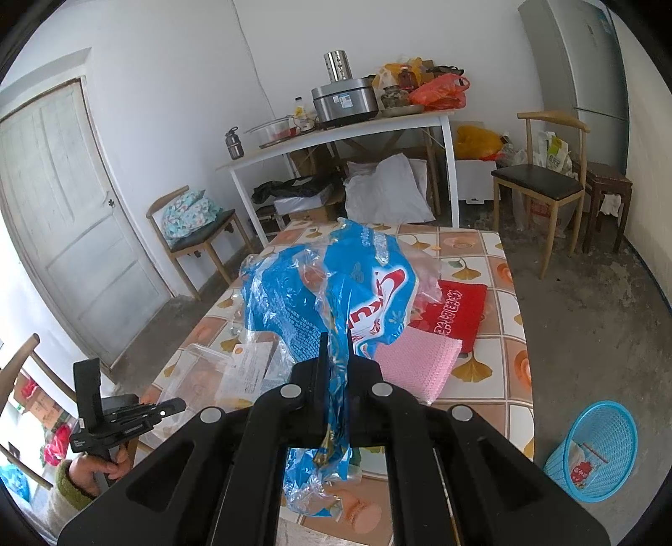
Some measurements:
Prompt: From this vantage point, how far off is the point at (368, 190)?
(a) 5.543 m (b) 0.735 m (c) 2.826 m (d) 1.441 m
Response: d

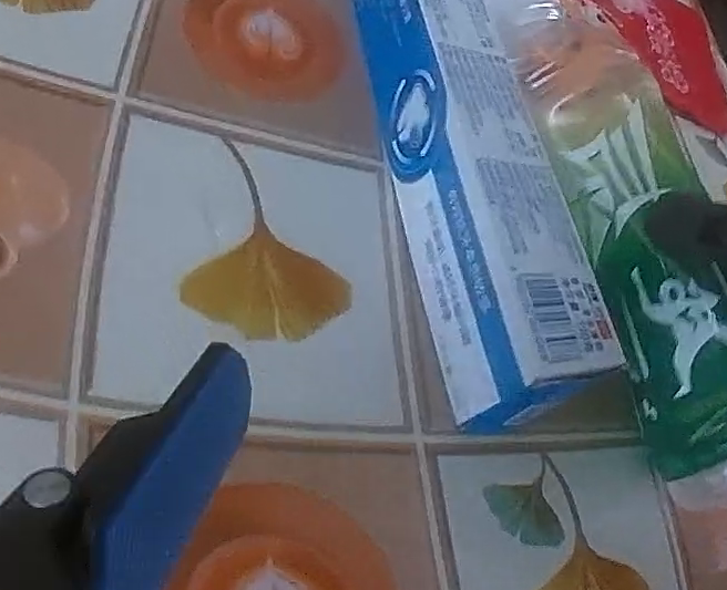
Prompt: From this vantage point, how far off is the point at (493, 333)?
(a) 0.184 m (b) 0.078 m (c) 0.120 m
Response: a

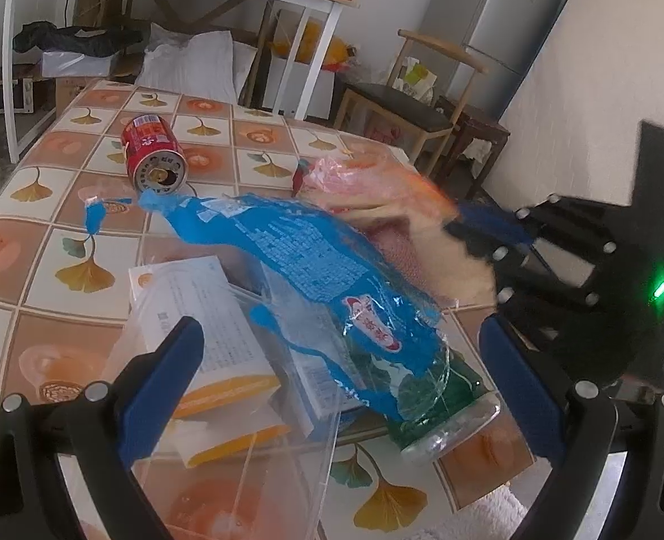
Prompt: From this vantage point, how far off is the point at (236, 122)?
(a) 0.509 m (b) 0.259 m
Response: a

